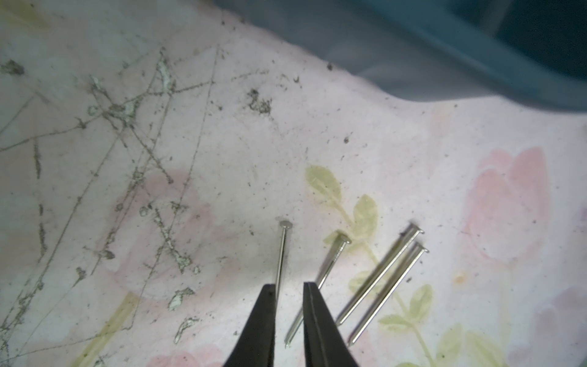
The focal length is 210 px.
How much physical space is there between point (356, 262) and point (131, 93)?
14.4 cm

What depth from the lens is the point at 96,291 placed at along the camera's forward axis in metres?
0.11

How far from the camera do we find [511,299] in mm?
132

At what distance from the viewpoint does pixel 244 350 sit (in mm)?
61

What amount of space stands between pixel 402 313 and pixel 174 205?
14.8 cm

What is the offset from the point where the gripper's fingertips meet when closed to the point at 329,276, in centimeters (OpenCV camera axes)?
(2.3, 0.3, 2.6)

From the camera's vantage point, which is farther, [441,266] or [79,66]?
[441,266]

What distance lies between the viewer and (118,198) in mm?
106

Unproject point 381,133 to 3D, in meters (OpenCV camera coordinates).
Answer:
(0.048, -0.023, 0.108)

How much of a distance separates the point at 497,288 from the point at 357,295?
0.297ft

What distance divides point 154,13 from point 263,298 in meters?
0.12

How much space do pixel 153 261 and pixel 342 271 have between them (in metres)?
0.11

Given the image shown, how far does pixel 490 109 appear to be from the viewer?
0.11 meters

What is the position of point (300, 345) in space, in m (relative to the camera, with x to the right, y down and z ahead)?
(0.006, 0.097, 0.128)

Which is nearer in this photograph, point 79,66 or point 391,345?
point 79,66

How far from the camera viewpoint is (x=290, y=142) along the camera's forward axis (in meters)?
0.11

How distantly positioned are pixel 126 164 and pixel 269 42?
9.0 cm

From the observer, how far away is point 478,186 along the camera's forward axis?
117mm

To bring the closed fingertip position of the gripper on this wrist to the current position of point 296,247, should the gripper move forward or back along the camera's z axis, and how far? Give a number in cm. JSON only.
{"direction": "forward", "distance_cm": 2.1}

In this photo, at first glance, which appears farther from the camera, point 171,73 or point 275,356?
point 275,356

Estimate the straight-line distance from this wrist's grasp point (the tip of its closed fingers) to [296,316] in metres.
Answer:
0.04

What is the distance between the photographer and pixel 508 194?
119 mm

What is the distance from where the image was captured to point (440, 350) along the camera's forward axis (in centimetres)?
13.6

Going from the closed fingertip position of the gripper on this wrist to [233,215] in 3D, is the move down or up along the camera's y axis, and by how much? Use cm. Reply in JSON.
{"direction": "up", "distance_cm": 3.3}

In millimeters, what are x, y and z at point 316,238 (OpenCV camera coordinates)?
(15, 31, 116)
